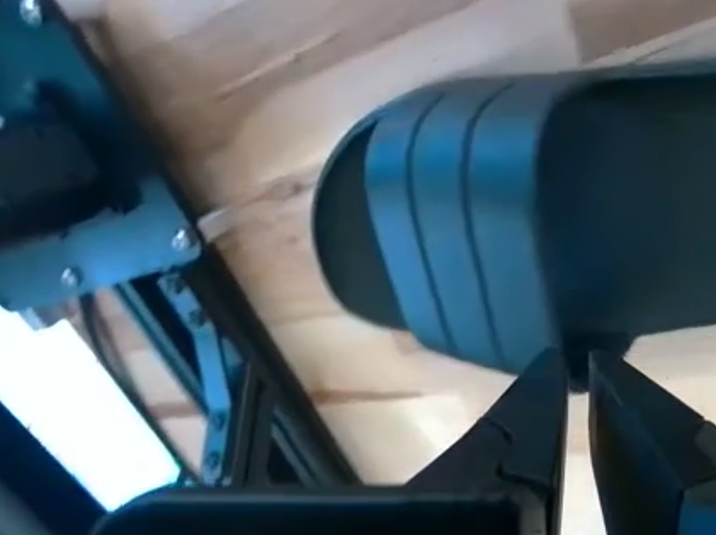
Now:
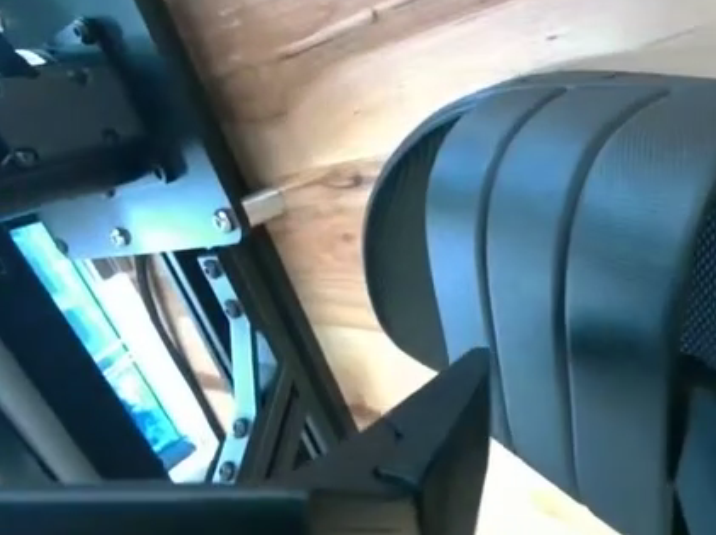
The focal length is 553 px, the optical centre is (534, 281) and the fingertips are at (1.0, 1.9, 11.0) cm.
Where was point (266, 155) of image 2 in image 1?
[211, 180]
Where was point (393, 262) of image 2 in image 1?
[343, 245]
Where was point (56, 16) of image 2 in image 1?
[9, 86]
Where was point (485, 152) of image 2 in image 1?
[401, 144]
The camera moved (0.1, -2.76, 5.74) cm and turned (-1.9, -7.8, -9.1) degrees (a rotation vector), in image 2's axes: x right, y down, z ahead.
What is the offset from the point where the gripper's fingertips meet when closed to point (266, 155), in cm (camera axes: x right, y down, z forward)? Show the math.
In image 1: (211, 180)
Lens distortion: small
Without the rotation = (211, 180) rotated by (1.9, 7.8, 9.1) degrees = (323, 127)
Shift in x = 323 - 266 = 57 px
Pixels from centre = 323 - 534 = -211 px
Depth = (focal length * move right - pixels from centre * move ahead) / shift = (553 * 0.1 - (-211) * 5.74) / 57 = (55.3 - (-1211.14)) / 57 = 1266.44 / 57 = 22.2 cm
Right of the camera ~ -10.9 cm
Down from the camera ~ -5.2 cm
Offset = (right, down, depth) - fingertips = (-10.9, -5.2, 22.2) - (1.0, 1.9, 11.0) = (-11.9, -7.1, 11.2) cm
Between the fingers? no
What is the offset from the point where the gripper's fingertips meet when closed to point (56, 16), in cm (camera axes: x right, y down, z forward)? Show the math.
In image 1: (9, 86)
Lens distortion: small
Without the rotation = (9, 86) rotated by (1.9, 7.8, 9.1) degrees = (164, 19)
Shift in x = 164 - 56 = 108 px
Pixels from centre = 164 - 534 = -370 px
Depth = (focal length * move right - pixels from centre * move ahead) / shift = (553 * 0.1 - (-370) * 5.74) / 108 = (55.3 - (-2123.8)) / 108 = 2179.1 / 108 = 20.2 cm
Right of the camera ~ -17.7 cm
Down from the camera ~ -9.9 cm
Offset = (right, down, depth) - fingertips = (-17.7, -9.9, 20.2) - (1.0, 1.9, 11.0) = (-18.7, -11.8, 9.2) cm
Between the fingers? no
